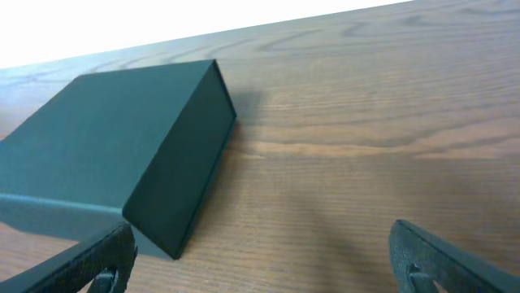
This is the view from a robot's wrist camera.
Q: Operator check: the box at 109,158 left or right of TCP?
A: Left.
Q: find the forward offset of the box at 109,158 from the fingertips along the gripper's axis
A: Around 4.3 in.
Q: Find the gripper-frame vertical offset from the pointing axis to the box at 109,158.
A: 0.9 in down.
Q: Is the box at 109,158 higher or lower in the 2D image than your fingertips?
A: Higher.
